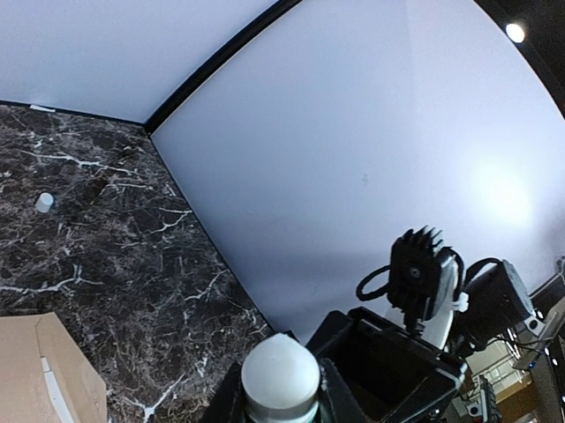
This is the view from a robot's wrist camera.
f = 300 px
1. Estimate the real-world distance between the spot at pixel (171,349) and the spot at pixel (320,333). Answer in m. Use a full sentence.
A string stretched from the spot at pixel (171,349) to the spot at pixel (320,333) would measure 0.354 m.
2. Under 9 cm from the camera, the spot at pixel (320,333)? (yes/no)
no
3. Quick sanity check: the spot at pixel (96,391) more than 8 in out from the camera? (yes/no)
yes
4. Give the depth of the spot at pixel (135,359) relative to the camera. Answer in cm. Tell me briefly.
The spot at pixel (135,359) sits 37.9 cm from the camera.
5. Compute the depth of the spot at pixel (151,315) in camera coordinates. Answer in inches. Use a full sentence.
The estimated depth of the spot at pixel (151,315) from the camera is 18.1 in.
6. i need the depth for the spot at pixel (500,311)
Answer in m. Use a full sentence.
The z-distance from the camera to the spot at pixel (500,311) is 0.184 m.
